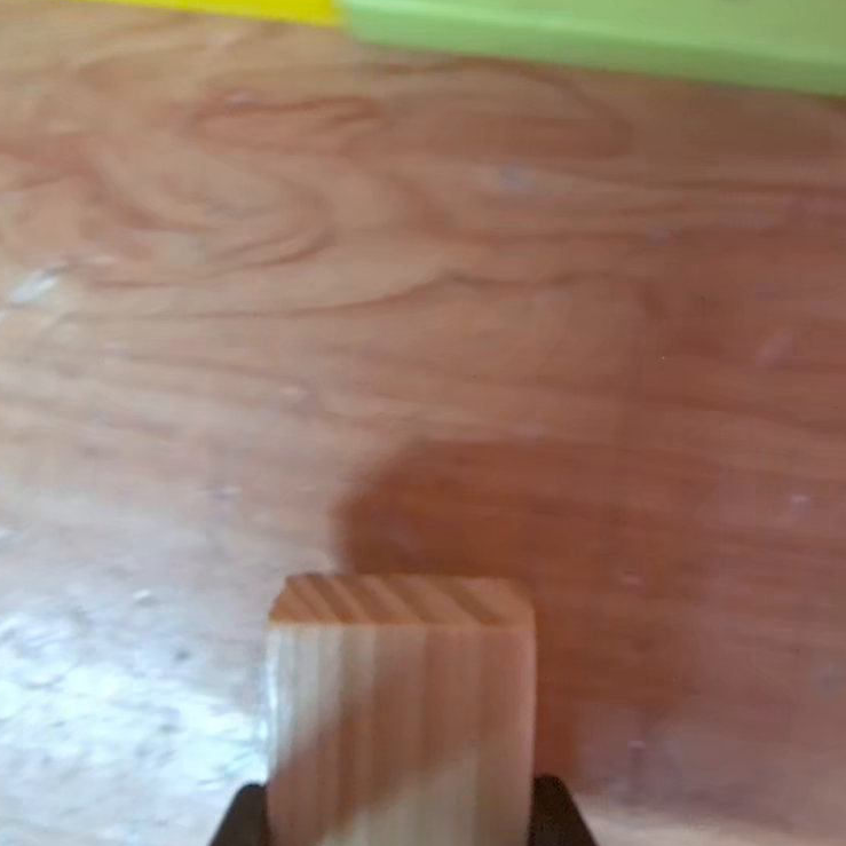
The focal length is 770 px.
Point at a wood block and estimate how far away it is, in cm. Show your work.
Position in the image: (398, 662)
Opposite edges: (272, 832), (526, 833)
Apparent size = √((526 - 272)² + (833 - 832)²) = 254 px
Physical size ≈ 2.6 cm
Distance = focal length × physical size / apparent size = 770 × 2.6 / 254 = 7.9 cm
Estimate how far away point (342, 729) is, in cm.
7.8
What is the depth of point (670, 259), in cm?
9.4
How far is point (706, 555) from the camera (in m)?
0.10
